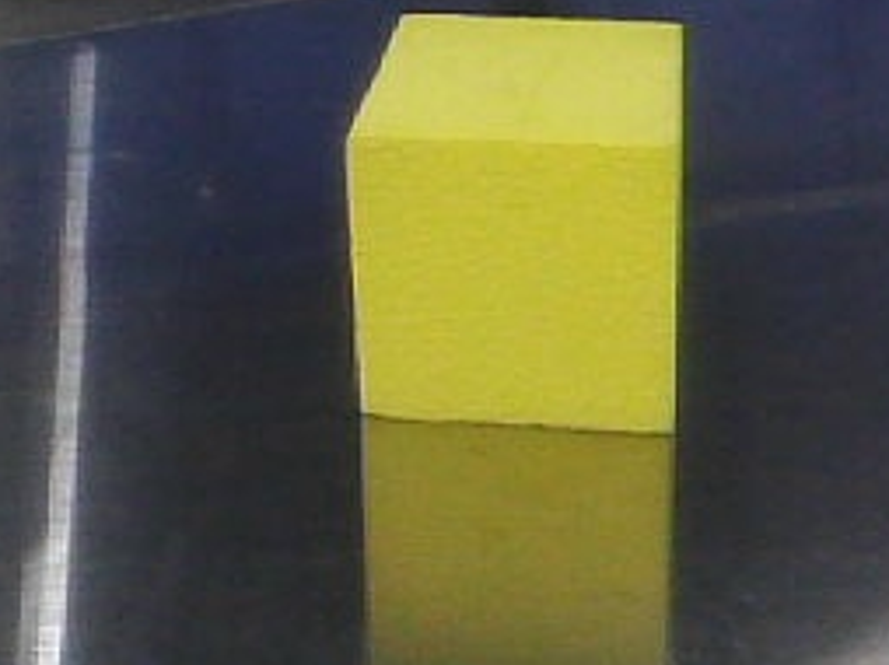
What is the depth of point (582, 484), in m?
0.33
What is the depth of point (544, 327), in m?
0.32
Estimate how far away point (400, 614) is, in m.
0.34
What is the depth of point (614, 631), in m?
0.34
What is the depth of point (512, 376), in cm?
32.2
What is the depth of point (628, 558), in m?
0.33
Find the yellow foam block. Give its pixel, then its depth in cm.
(516, 180), 30.7 cm
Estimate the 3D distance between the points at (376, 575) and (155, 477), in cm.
5.2
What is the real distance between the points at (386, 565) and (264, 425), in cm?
3.9
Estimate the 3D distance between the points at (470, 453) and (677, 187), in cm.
6.8
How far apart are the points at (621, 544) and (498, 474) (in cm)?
2.7
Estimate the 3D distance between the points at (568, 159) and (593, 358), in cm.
4.0
